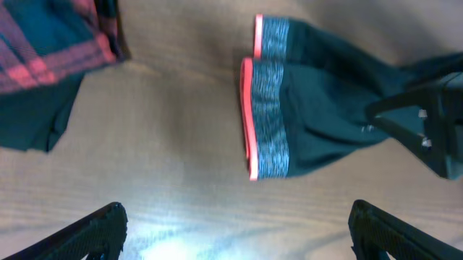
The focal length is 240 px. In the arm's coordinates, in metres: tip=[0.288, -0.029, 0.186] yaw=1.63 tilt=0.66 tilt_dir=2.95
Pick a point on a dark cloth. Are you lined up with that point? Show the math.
Dark cloth: pixel (60, 38)
Where the gripper would land if lowered straight down: (201, 186)
Gap right in the picture ≈ -0.138 m
Gap up in the picture ≈ 0.136 m
Picture right, in the arm's axes = (cos(yaw), sin(yaw)) = (cos(1.63), sin(1.63)) = (-0.059, 0.998)
Picture up, in the arm's axes = (-sin(yaw), cos(yaw)) = (-0.998, -0.059)
Move = gap right × picture right + gap up × picture up = -0.138 × (-0.059, 0.998) + 0.136 × (-0.998, -0.059) = (-0.128, -0.146) m
Goal = tip + move = (0.288, -0.029) + (-0.128, -0.146) = (0.160, -0.175) m
Distance to move = √((-0.128)² + (-0.146)²) = 0.194 m
Lined up (within 0.02 m)? 0.194 ≥ 0.02, so no
